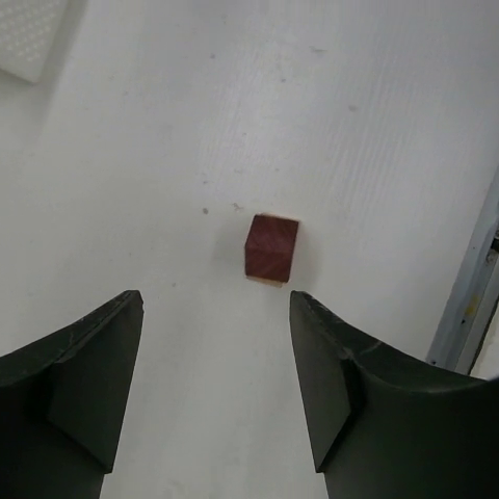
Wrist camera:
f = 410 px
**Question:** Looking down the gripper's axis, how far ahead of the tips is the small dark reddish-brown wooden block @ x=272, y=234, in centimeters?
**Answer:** Around 9.0 centimeters to go.

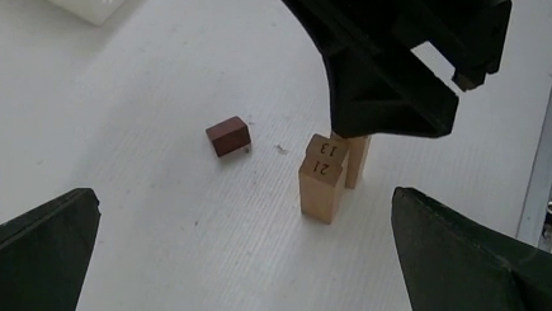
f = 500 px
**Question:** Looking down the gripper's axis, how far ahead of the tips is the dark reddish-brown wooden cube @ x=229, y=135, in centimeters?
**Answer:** Around 16.6 centimeters to go.

